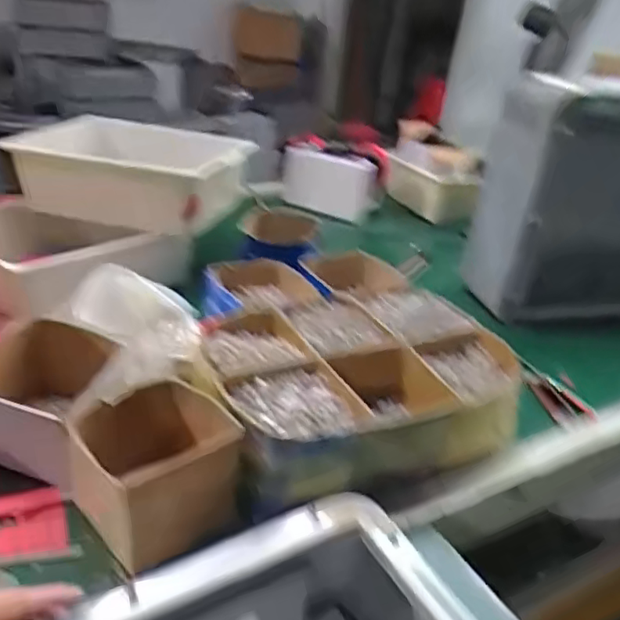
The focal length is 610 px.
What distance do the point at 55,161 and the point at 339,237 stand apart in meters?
0.609

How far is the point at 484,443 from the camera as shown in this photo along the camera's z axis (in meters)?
0.782

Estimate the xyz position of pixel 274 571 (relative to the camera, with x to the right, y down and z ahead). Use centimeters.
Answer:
(-2.6, 19.4, 45.2)

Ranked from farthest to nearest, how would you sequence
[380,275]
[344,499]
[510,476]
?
1. [380,275]
2. [510,476]
3. [344,499]

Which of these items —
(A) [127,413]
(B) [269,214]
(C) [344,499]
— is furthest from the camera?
(B) [269,214]

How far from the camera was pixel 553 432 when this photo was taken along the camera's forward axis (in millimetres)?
867

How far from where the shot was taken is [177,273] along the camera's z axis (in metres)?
1.198

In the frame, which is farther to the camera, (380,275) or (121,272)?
(380,275)

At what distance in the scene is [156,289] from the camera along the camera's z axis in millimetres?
859

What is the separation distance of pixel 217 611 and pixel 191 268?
824 mm

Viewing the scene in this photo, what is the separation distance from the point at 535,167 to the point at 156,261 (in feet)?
2.280

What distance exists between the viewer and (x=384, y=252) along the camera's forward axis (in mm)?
1377

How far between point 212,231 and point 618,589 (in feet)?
4.137

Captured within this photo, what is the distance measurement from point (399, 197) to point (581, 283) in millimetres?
488

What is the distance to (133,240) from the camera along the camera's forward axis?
99.1cm

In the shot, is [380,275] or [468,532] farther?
[380,275]

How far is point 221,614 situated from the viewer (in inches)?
17.73

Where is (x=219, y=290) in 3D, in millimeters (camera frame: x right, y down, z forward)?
(-140, -30, 939)

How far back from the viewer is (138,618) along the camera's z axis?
0.399 m

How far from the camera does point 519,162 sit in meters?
1.025

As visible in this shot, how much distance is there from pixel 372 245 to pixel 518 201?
14.77 inches

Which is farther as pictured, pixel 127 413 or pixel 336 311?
pixel 336 311

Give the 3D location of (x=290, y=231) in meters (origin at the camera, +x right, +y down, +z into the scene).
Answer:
(-0.042, -0.174, 1.347)
